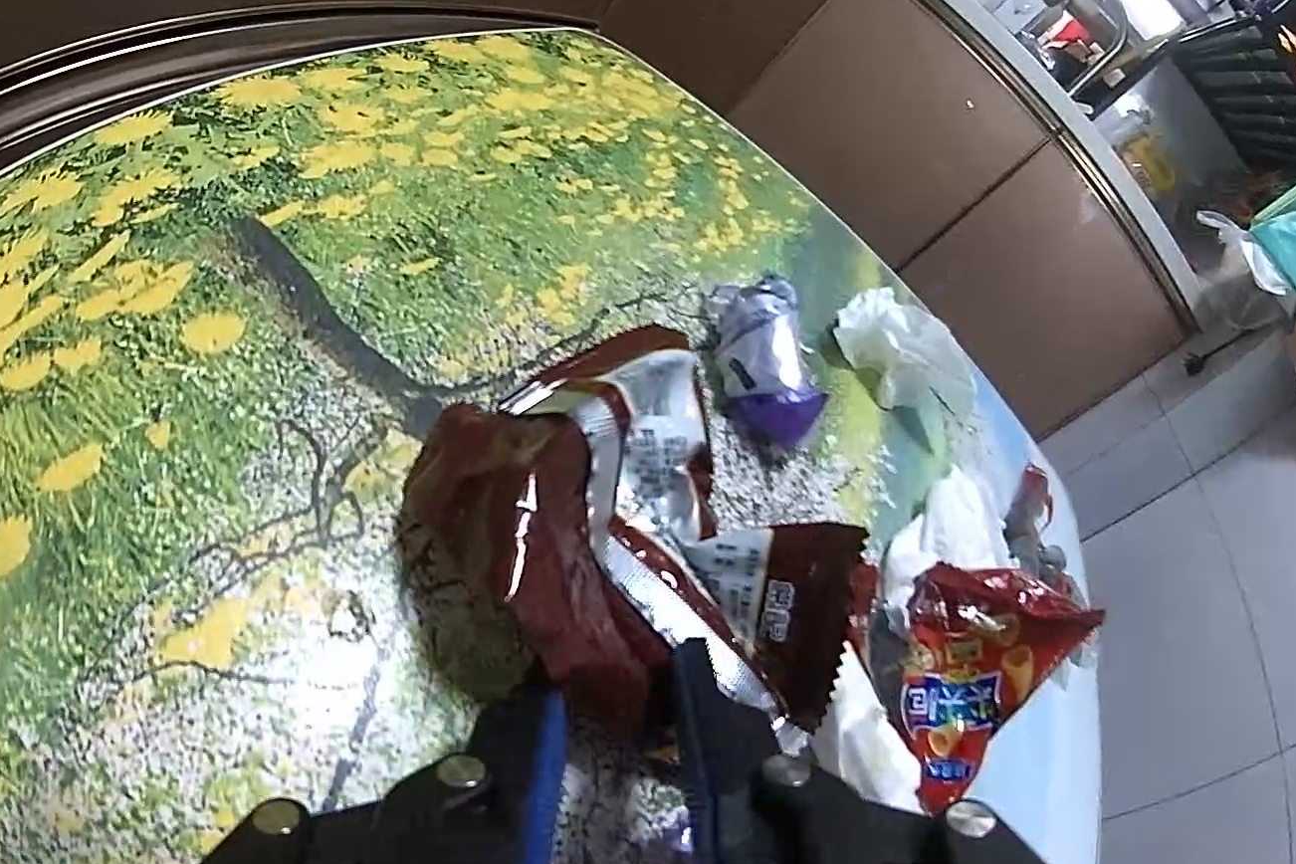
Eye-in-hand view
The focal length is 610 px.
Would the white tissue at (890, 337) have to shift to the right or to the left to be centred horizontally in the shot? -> left
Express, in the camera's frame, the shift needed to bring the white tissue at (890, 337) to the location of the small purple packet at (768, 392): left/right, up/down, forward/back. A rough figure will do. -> left by 8 centimeters / down by 4 centimeters / back by 7 centimeters
